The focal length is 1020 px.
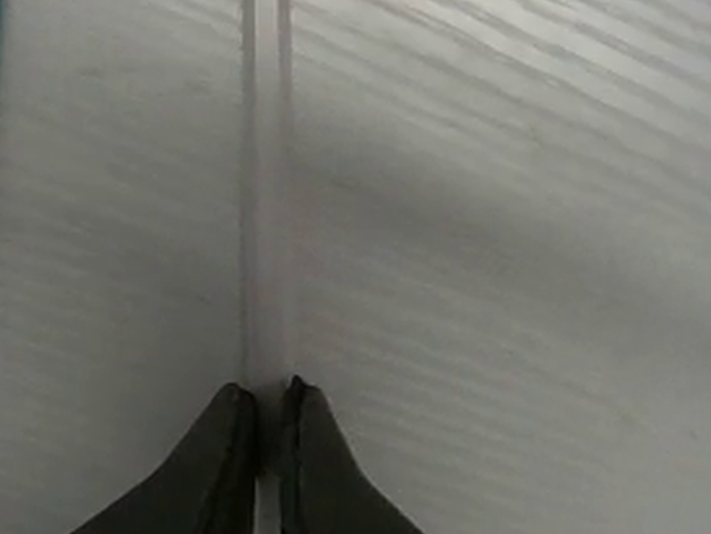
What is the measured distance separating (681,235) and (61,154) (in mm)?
89

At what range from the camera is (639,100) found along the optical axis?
0.14 m

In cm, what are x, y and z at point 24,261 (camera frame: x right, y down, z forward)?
(-4.7, -0.1, 14.4)

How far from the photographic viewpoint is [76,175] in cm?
14.2

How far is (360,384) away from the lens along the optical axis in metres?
0.15

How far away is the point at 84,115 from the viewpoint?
0.462ft

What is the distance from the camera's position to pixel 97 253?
14.4 cm

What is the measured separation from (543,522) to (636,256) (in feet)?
0.14

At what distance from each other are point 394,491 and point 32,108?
0.08 meters

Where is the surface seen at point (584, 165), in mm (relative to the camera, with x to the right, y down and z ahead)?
(32, -14, 146)

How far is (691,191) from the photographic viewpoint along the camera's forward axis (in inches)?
5.82

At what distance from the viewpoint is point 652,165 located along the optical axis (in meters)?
0.15

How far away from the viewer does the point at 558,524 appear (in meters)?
0.15

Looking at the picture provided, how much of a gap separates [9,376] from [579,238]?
8.5 centimetres

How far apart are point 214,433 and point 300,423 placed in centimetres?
1.2

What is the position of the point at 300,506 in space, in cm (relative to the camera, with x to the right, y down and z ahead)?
(-0.5, 2.3, 9.7)

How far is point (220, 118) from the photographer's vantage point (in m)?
0.14

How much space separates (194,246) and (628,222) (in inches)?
2.45
